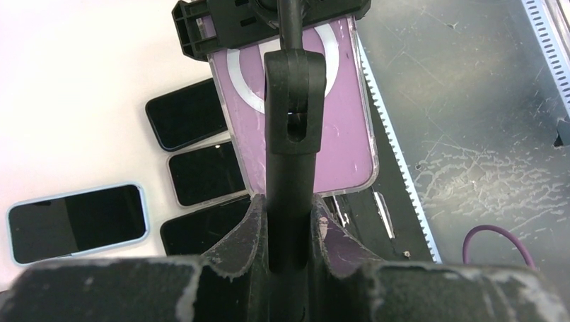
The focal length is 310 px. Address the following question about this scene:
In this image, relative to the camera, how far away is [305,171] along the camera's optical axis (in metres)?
0.107

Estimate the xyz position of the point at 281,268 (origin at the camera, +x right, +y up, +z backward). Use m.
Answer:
(-0.001, -0.041, -0.117)

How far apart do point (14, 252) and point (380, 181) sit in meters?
0.472

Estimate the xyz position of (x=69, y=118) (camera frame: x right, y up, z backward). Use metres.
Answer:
(-0.277, 0.054, -0.400)

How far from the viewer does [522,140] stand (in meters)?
0.499

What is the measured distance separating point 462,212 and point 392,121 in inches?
7.06

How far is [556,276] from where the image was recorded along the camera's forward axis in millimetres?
473

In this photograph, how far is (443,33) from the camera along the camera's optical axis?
504 mm

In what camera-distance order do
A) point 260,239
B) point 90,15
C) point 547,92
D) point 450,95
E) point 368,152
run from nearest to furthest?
1. point 260,239
2. point 368,152
3. point 90,15
4. point 450,95
5. point 547,92

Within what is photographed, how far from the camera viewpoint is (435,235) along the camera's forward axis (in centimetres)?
45.2

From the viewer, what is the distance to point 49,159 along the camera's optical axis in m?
0.390

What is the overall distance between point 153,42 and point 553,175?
670 mm

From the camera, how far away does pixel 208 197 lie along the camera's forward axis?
0.404 metres

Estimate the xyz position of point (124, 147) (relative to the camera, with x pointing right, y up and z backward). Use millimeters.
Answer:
(-210, 17, -405)

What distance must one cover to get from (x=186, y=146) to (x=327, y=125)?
30.3 cm

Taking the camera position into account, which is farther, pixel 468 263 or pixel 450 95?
pixel 450 95

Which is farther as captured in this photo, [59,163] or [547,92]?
[547,92]

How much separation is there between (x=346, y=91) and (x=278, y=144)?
63 mm

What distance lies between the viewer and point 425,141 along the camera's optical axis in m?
0.471

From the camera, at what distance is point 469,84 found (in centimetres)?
49.8

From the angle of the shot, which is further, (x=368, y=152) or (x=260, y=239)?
(x=368, y=152)

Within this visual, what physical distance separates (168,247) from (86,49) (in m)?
0.287

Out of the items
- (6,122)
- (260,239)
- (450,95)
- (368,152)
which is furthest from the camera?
(450,95)
